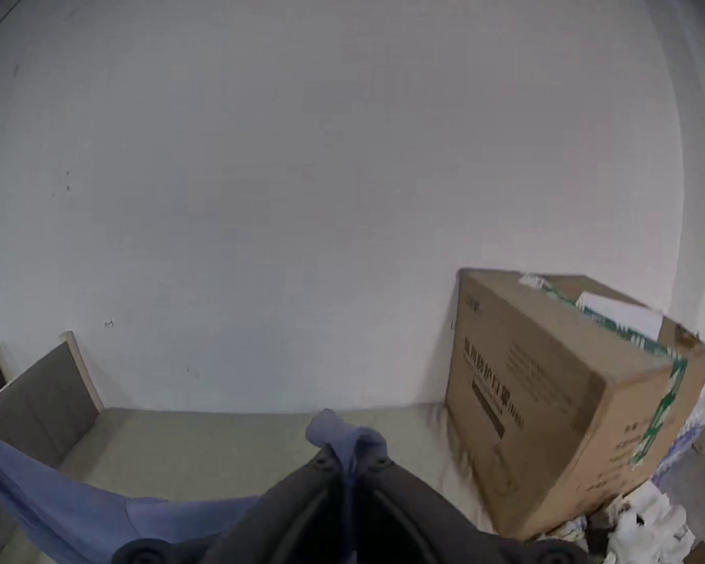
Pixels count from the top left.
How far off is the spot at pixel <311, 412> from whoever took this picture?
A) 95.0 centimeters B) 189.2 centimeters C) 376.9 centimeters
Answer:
A
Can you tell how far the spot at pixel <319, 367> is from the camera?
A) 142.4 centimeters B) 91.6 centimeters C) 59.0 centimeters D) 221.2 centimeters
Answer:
B
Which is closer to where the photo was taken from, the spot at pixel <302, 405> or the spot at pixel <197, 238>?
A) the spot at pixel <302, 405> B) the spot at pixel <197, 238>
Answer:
B
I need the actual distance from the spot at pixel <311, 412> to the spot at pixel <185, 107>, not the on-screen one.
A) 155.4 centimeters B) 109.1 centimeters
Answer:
B
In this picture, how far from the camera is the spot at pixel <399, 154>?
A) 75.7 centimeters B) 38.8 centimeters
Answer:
A
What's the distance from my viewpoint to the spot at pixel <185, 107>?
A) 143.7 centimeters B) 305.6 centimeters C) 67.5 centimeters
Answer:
C
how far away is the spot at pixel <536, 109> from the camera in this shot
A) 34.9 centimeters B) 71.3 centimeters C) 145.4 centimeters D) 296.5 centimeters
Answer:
B
